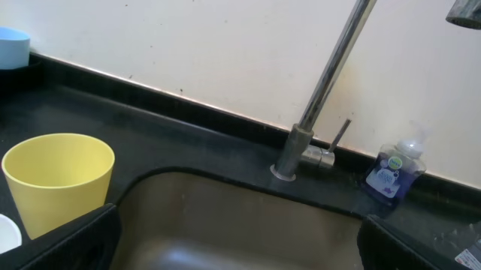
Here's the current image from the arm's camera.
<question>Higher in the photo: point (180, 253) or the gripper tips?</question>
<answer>the gripper tips</answer>
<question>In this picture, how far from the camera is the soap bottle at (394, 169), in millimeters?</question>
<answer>423 millimeters</answer>
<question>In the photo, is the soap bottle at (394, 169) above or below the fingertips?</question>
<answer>above</answer>
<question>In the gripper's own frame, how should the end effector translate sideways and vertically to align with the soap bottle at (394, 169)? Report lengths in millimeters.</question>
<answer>263 millimeters right / 172 millimeters down</answer>
